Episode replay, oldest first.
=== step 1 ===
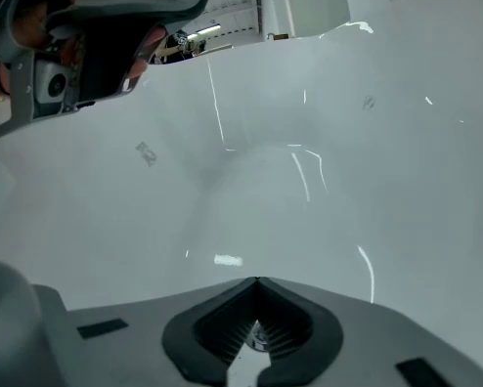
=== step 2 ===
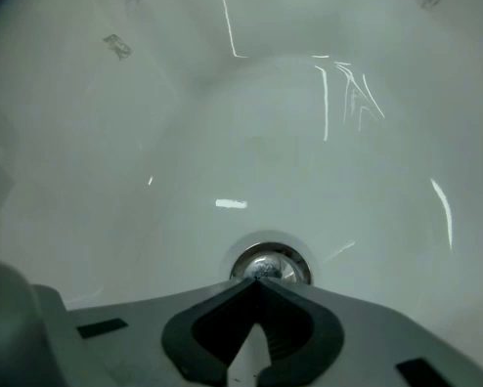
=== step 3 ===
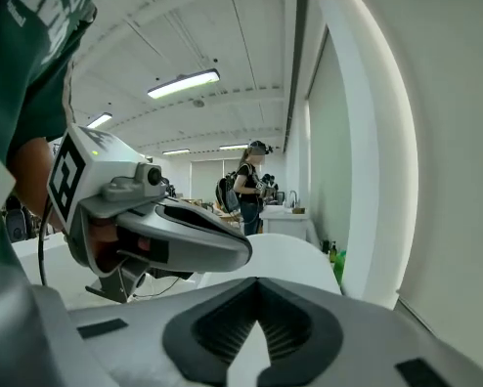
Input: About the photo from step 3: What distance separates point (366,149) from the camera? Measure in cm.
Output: Roughly 42.6 cm.
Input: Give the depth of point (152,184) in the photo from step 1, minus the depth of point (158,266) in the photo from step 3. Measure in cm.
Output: 23.0 cm.
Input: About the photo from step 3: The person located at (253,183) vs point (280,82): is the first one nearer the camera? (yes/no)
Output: Yes.
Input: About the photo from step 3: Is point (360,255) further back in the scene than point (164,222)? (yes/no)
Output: Yes.
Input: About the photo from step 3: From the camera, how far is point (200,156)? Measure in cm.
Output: Roughly 410.7 cm.
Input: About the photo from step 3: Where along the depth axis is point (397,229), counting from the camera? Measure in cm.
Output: Roughly 33.6 cm.
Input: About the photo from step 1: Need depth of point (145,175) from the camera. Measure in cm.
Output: Roughly 31.8 cm.
